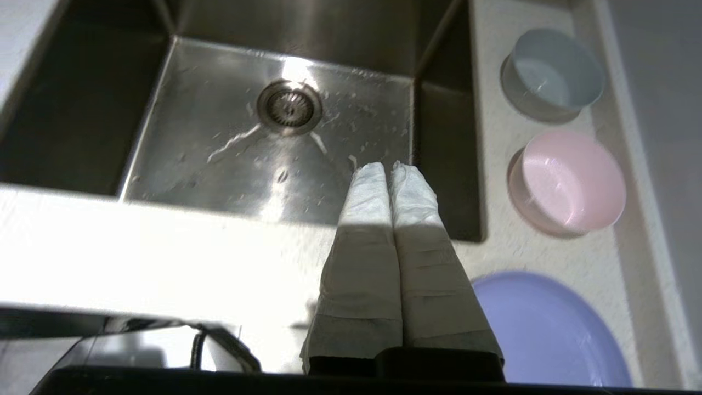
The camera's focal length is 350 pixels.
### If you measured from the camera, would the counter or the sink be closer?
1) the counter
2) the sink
1

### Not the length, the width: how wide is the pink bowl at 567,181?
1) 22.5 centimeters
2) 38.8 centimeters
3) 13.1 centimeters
3

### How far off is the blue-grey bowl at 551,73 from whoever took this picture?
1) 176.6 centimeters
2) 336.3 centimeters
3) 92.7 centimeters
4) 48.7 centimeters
4

